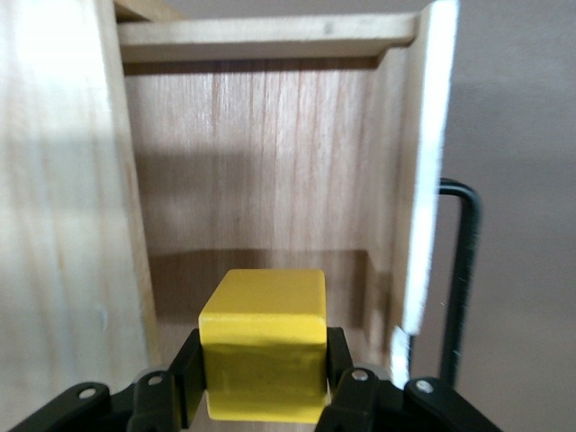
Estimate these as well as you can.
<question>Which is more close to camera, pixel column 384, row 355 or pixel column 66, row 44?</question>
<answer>Pixel column 66, row 44</answer>
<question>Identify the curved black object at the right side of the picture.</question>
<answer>It is a handle on the front of the wooden drawer.</answer>
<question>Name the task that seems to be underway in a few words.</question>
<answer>Moving a block at a wooden drawer</answer>
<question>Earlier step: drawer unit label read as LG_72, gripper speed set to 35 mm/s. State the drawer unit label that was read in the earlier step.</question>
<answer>The drawer unit label was LG_72.</answer>
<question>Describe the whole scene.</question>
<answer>A black gripper holds a yellow block over an open, pale wooden drawer. A black handle is attached to the drawer's front on the right, and a plain grey-brown surface lies beyond it. A pale wooden panel fills the left side of the view.</answer>
